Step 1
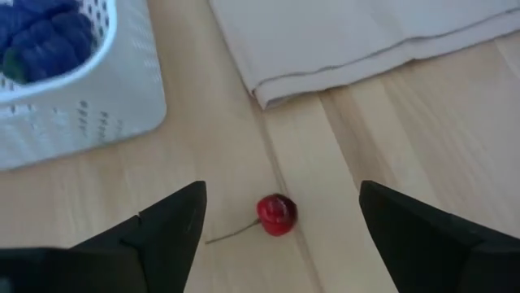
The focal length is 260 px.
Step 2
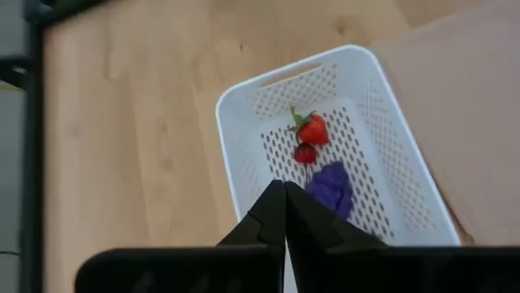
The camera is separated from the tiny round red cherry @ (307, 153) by 0.28 m.
